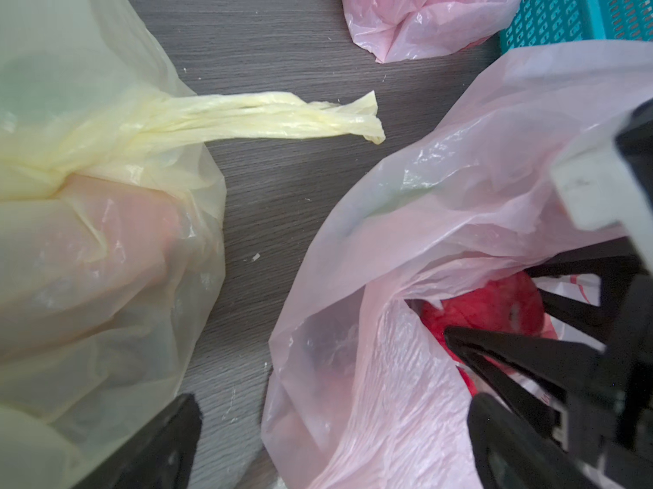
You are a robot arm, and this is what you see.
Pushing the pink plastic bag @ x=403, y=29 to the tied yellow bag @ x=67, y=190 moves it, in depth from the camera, closer
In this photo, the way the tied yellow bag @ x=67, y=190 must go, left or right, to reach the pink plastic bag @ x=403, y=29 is right.
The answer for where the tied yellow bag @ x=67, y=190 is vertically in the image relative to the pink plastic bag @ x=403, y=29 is down.
